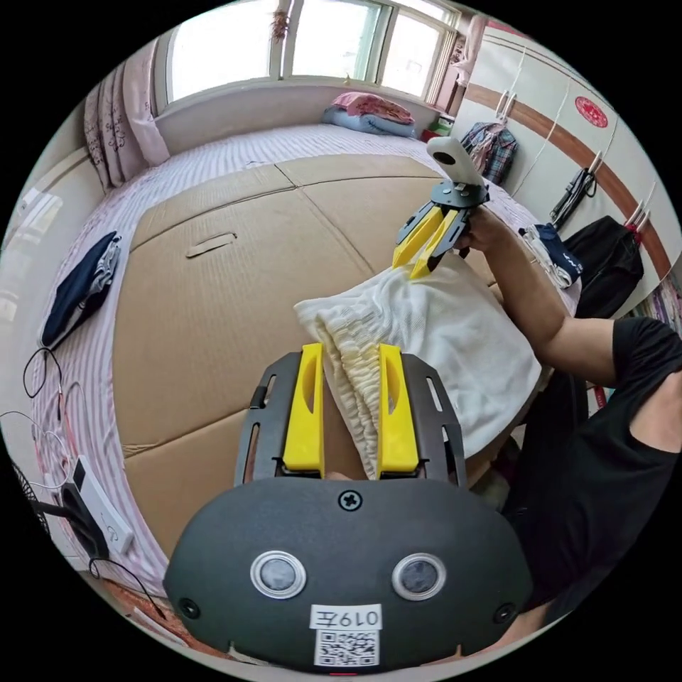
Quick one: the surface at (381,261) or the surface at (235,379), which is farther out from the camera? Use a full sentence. Of the surface at (235,379) and the surface at (381,261), the more remote from the camera is the surface at (381,261).
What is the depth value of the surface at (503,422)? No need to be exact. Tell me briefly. The surface at (503,422) sits 272 mm from the camera.
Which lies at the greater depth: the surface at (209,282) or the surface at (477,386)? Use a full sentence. Of the pair the surface at (209,282) and the surface at (477,386), the one farther out is the surface at (209,282).
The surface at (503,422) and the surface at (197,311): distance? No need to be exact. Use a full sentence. The segment joining the surface at (503,422) and the surface at (197,311) has a length of 620 mm.
